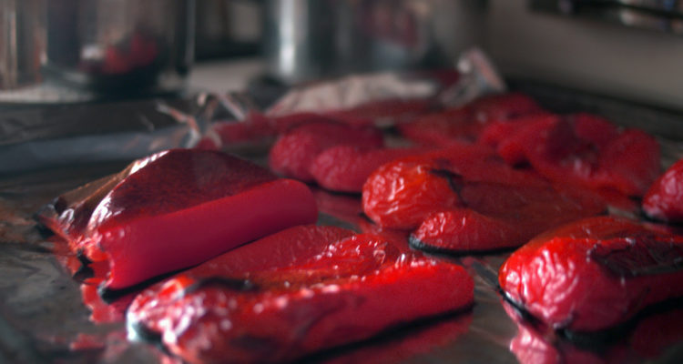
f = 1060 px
Let me know the depth of the red pepper half at [178, 212]. Give it in inches. 15.1 inches
